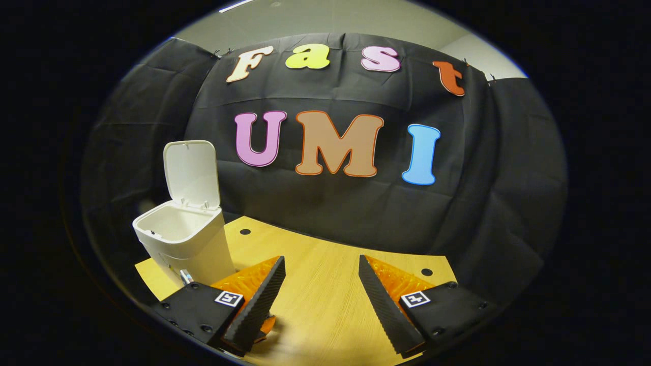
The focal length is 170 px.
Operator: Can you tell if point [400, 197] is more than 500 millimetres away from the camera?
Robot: Yes
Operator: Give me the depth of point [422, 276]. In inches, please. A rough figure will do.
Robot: 19 inches, roughly.
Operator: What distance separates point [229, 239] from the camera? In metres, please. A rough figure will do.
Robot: The camera is 0.60 metres from point [229, 239].
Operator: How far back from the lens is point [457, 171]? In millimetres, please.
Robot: Maybe 560 millimetres.
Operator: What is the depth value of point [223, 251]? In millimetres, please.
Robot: I'd say 336 millimetres.
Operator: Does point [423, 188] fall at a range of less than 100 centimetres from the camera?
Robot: Yes
